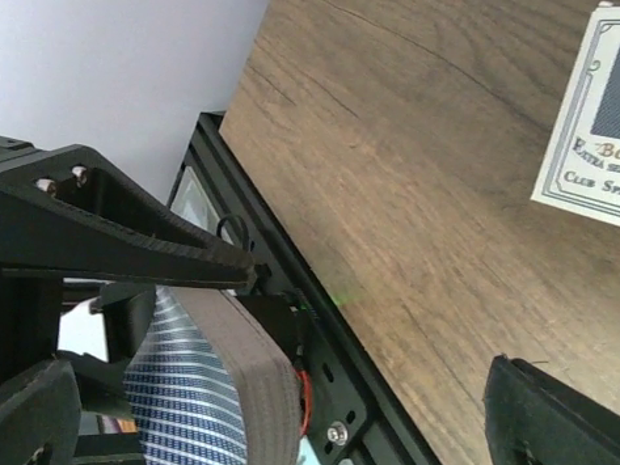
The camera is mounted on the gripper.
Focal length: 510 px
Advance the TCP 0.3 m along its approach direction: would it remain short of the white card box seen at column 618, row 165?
no
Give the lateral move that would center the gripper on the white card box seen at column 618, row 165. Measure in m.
0.141 m right
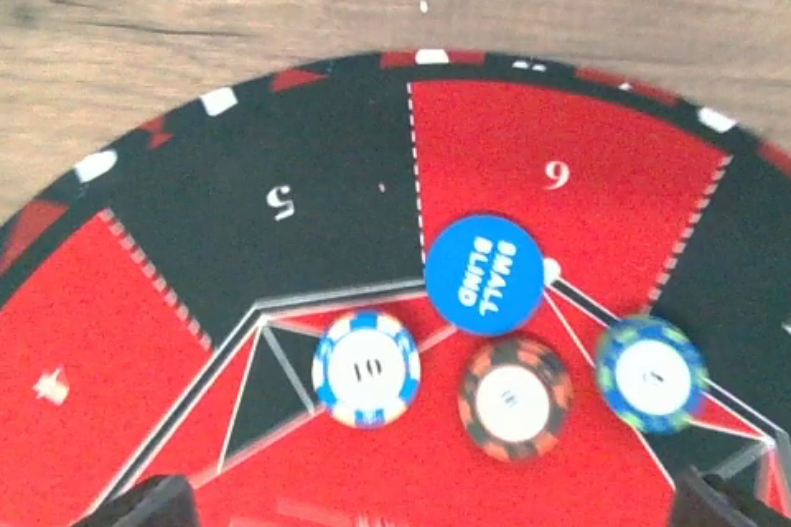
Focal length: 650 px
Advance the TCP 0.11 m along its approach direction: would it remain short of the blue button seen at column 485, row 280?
yes
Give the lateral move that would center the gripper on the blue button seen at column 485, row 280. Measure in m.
0.022 m right
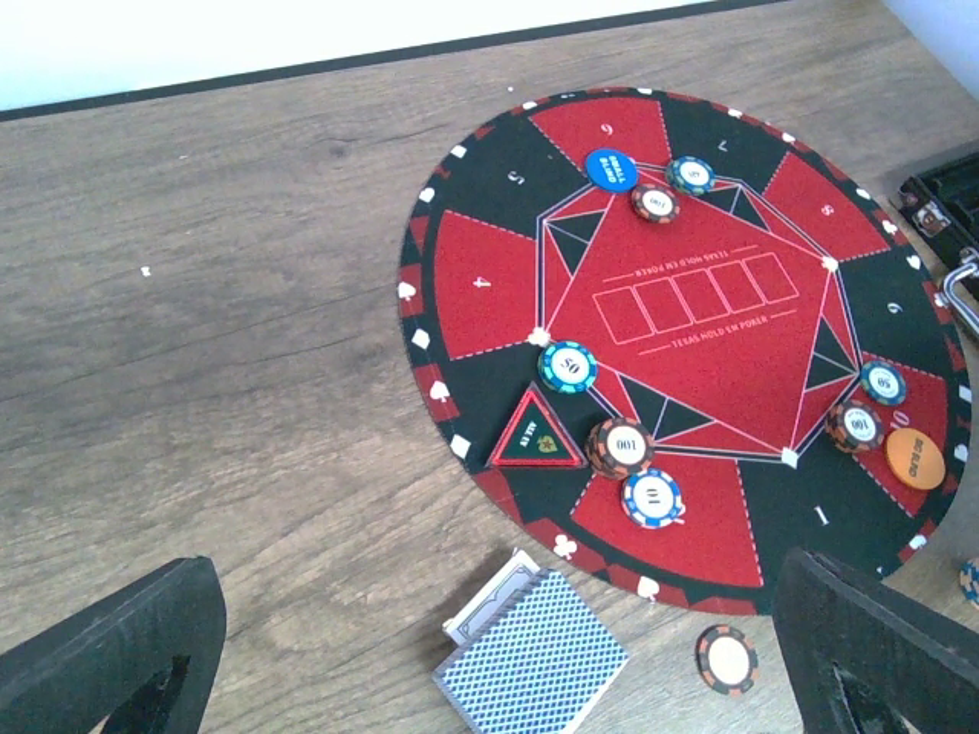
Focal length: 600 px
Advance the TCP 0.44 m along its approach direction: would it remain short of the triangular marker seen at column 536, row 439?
no
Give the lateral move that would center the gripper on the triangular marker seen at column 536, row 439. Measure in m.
0.027 m right
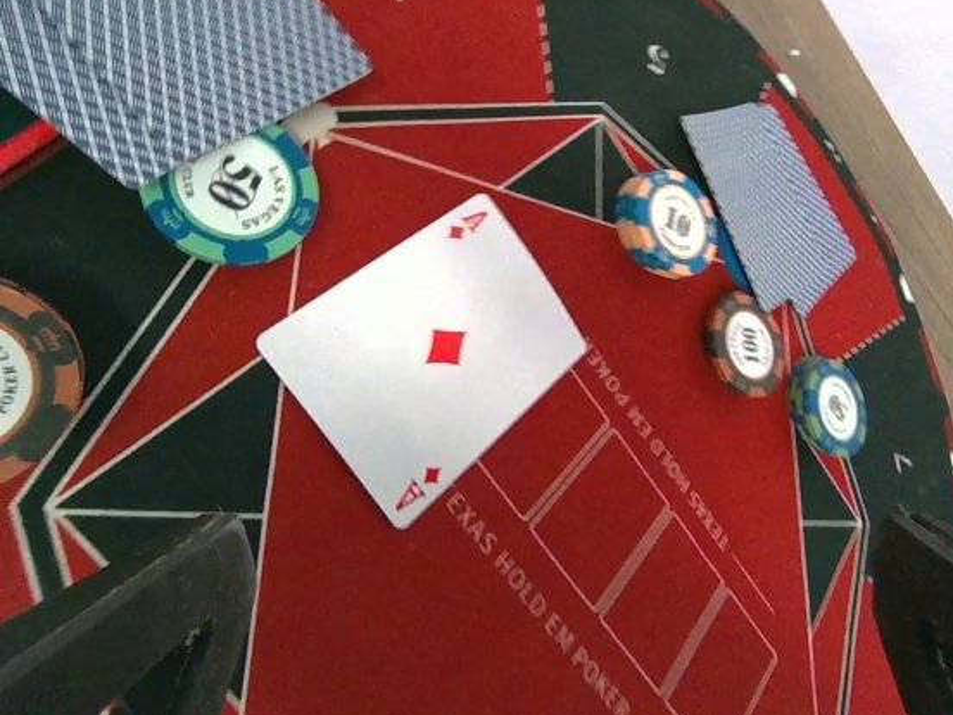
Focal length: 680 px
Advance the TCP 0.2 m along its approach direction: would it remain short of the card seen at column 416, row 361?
no
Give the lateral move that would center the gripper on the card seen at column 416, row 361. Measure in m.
0.040 m left
